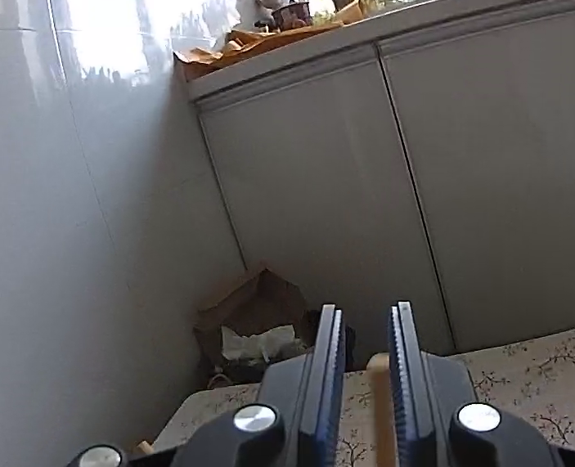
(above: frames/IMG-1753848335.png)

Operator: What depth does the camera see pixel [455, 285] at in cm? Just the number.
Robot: 93.5
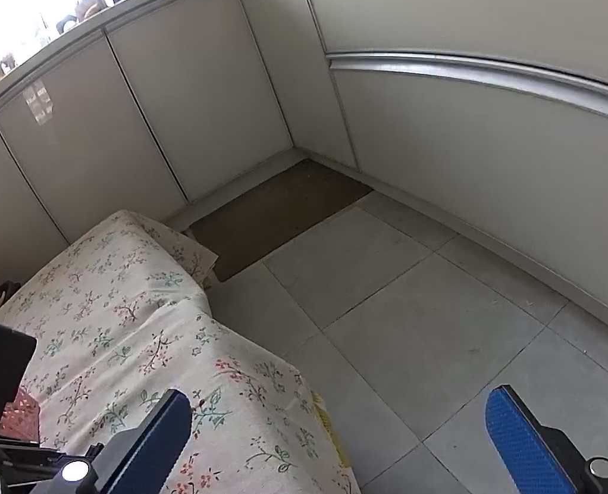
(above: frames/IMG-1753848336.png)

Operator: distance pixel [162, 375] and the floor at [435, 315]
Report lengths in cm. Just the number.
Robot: 48.6
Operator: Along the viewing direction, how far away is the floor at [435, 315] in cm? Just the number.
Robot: 61.4
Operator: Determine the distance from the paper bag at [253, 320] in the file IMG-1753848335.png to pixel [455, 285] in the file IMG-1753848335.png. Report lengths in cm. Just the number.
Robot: 39.1
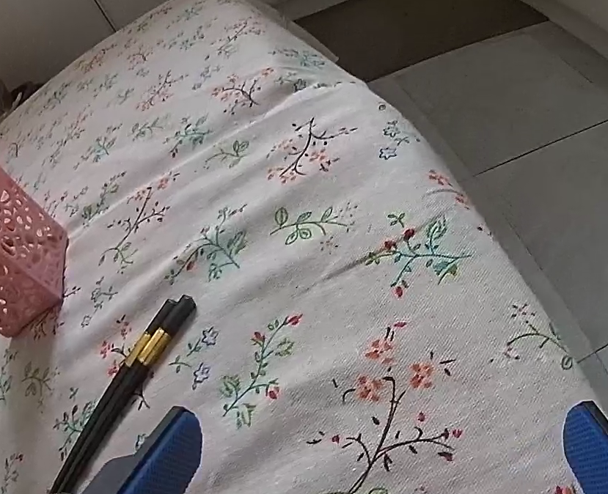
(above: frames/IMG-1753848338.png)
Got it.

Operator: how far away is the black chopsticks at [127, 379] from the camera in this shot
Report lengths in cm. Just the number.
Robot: 20.6
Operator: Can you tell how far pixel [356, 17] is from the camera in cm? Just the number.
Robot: 95.7
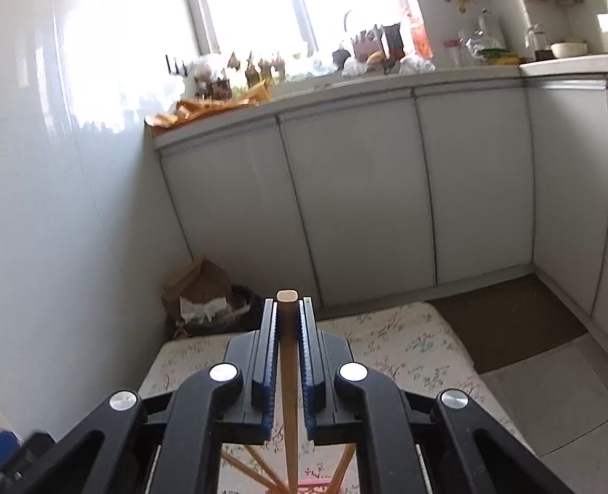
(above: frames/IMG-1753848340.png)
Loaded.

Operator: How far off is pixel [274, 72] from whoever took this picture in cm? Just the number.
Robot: 131.8
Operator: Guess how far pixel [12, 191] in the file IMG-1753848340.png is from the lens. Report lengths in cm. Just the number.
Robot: 38.5
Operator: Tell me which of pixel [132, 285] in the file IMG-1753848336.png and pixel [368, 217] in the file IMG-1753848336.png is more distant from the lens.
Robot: pixel [368, 217] in the file IMG-1753848336.png
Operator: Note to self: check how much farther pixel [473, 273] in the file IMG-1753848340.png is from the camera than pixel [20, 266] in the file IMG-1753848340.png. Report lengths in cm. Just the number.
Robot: 61.6
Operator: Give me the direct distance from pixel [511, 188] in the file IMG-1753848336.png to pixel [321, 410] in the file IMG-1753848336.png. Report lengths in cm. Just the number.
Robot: 42.4
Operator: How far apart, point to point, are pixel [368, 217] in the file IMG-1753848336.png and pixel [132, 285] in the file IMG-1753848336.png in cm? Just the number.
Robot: 62.2
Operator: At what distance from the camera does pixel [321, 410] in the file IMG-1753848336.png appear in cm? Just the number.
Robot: 37.2
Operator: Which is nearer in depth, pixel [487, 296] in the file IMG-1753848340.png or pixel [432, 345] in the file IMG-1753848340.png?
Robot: pixel [432, 345] in the file IMG-1753848340.png
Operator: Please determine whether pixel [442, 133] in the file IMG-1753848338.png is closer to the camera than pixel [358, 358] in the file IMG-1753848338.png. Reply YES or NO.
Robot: NO
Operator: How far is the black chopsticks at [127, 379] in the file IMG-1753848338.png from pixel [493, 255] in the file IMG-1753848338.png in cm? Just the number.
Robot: 18.0
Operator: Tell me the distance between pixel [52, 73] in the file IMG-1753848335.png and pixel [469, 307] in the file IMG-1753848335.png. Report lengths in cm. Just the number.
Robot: 84.7
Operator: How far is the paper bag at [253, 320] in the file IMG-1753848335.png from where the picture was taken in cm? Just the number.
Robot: 88.3
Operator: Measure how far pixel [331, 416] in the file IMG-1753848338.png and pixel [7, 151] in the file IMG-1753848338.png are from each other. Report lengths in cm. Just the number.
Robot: 54.8
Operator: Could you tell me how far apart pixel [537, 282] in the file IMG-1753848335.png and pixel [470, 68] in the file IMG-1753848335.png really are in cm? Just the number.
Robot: 42.6
